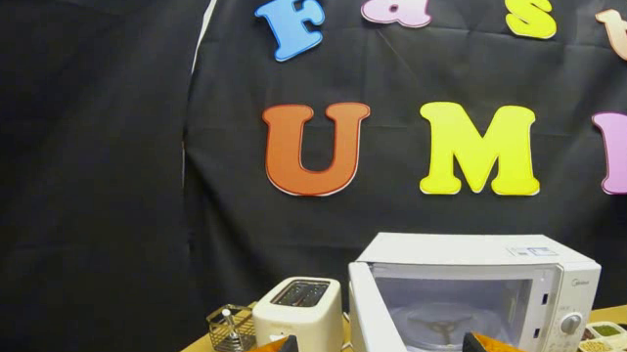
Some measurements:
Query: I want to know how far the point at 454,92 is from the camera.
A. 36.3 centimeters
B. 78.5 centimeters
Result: B. 78.5 centimeters
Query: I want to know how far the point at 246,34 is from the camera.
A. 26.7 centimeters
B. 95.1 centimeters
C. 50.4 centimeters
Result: B. 95.1 centimeters
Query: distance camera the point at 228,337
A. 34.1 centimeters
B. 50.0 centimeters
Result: B. 50.0 centimeters
